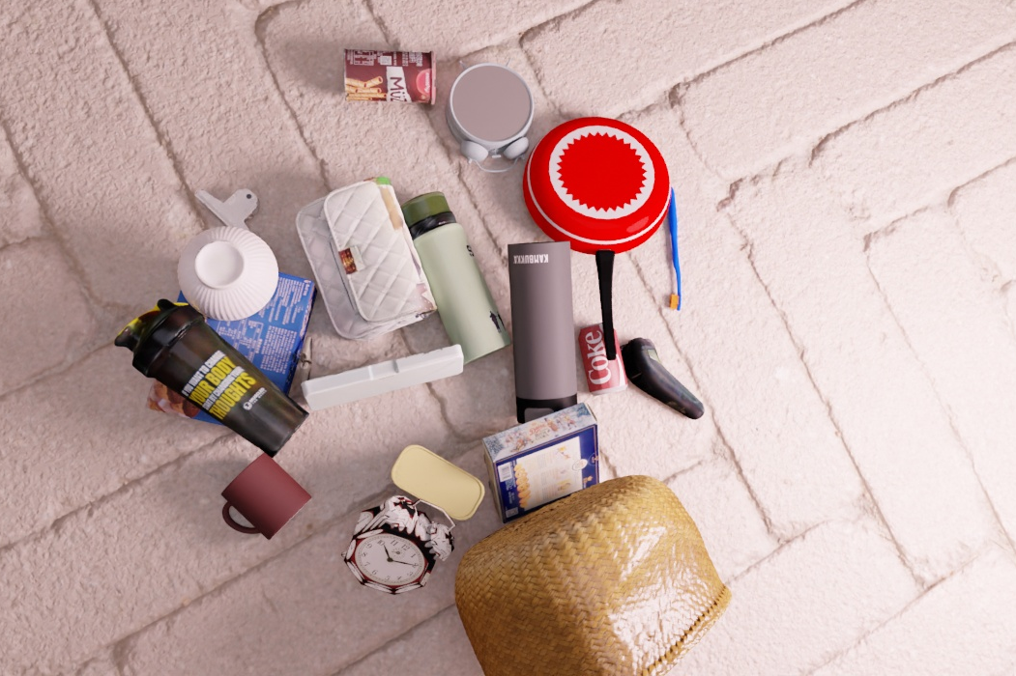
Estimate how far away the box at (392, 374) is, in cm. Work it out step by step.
Endpoints: (304, 396), (463, 359)
Actual size ≈ 20.7 cm
Size in pixels = √((463 - 304)² + (396 - 359)²) = 163 px
Focal length ≈ 890 px
Distance = focal length · actual size / size in pixels = 890 · 20.7 / 163 = 113.0 cm
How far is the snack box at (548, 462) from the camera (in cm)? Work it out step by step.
Endpoints: (490, 482), (597, 440)
Actual size ≈ 14.9 cm
Size in pixels = √((597 - 490)² + (482 - 440)²) = 115 px
Distance = focal length · actual size / size in pixels = 890 · 14.9 / 115 = 115.3 cm
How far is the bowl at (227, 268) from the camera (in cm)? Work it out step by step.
Endpoints: (177, 273), (279, 273)
Actual size ≈ 12.3 cm
Size in pixels = 279 - 177 = 102 px
Distance = focal length · actual size / size in pixels = 890 · 12.3 / 102 = 107.3 cm
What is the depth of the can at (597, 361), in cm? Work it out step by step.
Endpoints: (595, 324), (608, 393)
Actual size ≈ 9.7 cm
Size in pixels = √((608 - 595)² + (393 - 324)²) = 70 px
Distance = focal length · actual size / size in pixels = 890 · 9.7 / 70 = 123.3 cm
